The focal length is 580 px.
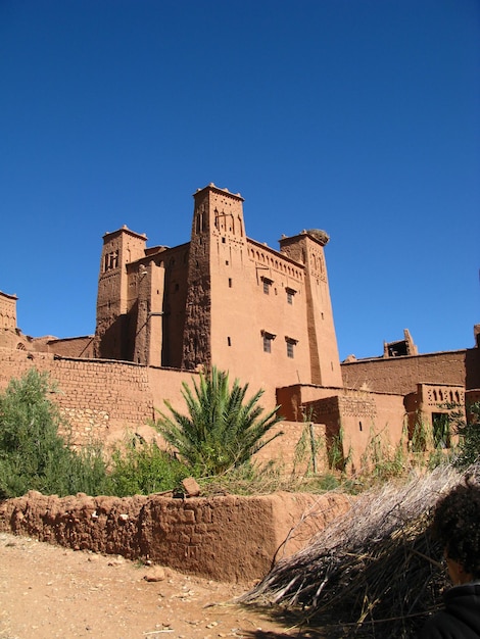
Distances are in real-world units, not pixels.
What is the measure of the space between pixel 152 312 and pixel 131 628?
1776cm

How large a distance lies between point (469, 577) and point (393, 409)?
17801mm

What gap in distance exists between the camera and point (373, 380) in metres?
27.1

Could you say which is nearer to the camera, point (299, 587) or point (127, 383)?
point (299, 587)

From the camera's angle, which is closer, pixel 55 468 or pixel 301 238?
pixel 55 468

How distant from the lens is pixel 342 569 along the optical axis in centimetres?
521

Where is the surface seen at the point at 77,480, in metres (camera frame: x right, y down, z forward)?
(-2.68, 2.64, 9.54)

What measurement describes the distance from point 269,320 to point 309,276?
4.01 metres

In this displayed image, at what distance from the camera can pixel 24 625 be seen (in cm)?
491

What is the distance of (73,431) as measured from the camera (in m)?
14.2

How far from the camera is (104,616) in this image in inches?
203

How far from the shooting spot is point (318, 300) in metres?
26.7

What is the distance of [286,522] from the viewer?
5.95 m

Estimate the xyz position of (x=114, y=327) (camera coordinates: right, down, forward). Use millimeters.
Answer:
(-5097, 312, 23641)

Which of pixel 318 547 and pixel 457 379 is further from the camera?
pixel 457 379

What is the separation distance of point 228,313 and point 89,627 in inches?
653

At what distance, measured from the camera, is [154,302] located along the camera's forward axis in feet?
73.9

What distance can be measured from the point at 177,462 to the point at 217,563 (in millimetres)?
3190

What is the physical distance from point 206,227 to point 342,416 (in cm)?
916

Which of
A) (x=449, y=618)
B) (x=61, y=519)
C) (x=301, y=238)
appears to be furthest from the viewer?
(x=301, y=238)

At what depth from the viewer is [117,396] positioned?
1550cm

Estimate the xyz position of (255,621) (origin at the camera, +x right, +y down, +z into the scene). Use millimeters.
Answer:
(134, 2560, 4922)

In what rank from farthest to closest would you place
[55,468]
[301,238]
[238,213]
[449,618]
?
1. [301,238]
2. [238,213]
3. [55,468]
4. [449,618]
